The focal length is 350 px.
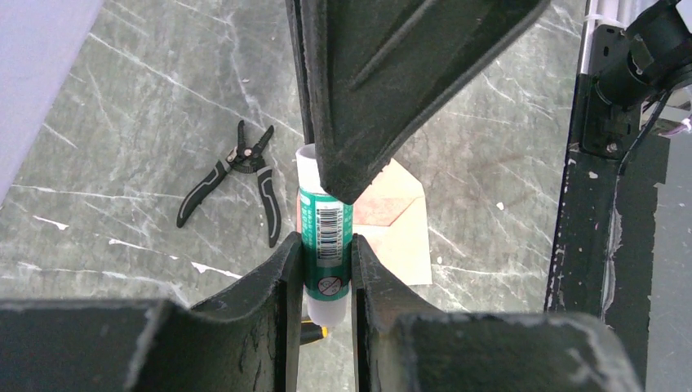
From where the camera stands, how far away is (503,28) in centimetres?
7.6

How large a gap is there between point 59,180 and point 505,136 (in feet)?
1.982

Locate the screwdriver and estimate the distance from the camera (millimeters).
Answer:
(314,331), 41 millimeters

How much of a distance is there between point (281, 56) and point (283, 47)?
15mm

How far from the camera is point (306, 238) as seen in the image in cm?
12.8

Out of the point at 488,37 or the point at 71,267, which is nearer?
the point at 488,37

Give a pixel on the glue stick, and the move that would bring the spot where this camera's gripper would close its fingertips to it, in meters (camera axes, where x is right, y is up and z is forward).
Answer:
(326, 233), offset (0.000, 0.005, -0.026)

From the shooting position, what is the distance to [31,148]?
47.9 centimetres

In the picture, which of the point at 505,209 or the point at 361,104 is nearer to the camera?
the point at 361,104

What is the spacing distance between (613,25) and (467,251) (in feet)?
1.316

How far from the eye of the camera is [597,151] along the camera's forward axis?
45.7cm

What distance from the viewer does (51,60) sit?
494 millimetres

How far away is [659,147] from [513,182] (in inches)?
8.02

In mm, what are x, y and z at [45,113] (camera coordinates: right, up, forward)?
(-421, 118, 489)

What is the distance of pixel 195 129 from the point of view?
48.3cm

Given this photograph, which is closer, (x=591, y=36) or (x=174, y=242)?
(x=174, y=242)

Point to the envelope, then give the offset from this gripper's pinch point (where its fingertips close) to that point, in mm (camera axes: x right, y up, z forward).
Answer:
[403, 224], offset (80, -16, 296)

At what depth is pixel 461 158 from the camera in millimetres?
468

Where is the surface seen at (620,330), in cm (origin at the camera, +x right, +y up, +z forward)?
(32.5, -15.5, 41.0)

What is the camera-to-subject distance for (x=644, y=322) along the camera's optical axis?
1.355 ft
